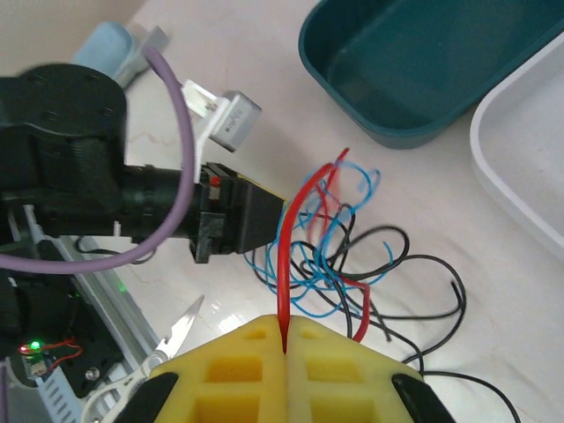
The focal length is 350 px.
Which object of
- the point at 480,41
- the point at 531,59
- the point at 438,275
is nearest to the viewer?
the point at 531,59

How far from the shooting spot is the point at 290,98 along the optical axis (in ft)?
1.247

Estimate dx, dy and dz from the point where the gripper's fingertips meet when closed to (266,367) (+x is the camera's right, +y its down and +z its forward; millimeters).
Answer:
(-4, -3, -27)

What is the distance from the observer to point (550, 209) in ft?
0.913

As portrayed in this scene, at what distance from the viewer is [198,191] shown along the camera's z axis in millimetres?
250

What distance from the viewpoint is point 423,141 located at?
0.982ft

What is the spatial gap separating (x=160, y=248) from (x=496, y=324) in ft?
1.106

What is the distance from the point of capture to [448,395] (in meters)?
0.278

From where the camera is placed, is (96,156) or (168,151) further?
(168,151)

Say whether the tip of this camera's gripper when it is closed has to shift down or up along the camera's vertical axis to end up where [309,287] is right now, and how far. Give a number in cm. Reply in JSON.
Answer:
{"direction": "down", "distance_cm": 3.9}

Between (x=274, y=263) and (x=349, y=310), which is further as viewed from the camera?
(x=274, y=263)

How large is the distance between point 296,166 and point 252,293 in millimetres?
137

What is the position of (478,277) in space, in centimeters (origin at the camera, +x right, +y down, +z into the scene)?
(16.6, 5.5, 28.8)

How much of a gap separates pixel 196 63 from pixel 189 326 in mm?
314

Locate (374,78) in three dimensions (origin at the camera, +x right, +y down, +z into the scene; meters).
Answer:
(0.095, -0.135, 0.350)

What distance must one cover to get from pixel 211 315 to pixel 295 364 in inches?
12.21

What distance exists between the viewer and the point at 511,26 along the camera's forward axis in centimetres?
31.6

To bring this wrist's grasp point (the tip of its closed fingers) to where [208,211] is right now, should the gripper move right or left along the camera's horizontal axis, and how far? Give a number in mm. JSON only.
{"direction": "left", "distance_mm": 53}

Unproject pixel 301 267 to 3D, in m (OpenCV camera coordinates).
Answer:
(0.021, 0.054, 0.335)

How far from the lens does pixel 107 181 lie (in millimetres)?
209

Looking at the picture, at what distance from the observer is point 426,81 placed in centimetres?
33.2

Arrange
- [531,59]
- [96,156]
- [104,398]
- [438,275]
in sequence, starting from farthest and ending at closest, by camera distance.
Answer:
[104,398], [438,275], [531,59], [96,156]

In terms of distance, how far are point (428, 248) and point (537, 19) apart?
0.228 m

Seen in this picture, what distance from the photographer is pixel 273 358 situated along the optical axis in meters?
0.069

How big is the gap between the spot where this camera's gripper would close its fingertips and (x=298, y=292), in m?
0.246

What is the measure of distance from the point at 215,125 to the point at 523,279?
0.271m
